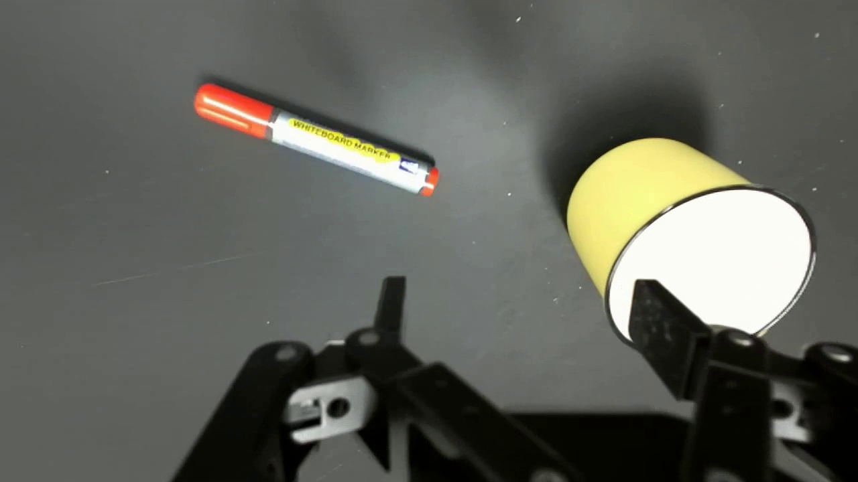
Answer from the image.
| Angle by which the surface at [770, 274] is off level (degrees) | 2 deg |
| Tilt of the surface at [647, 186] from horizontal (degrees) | 85 deg |
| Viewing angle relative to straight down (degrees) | 31 deg |
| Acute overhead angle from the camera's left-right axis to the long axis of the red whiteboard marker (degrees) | 22 deg |
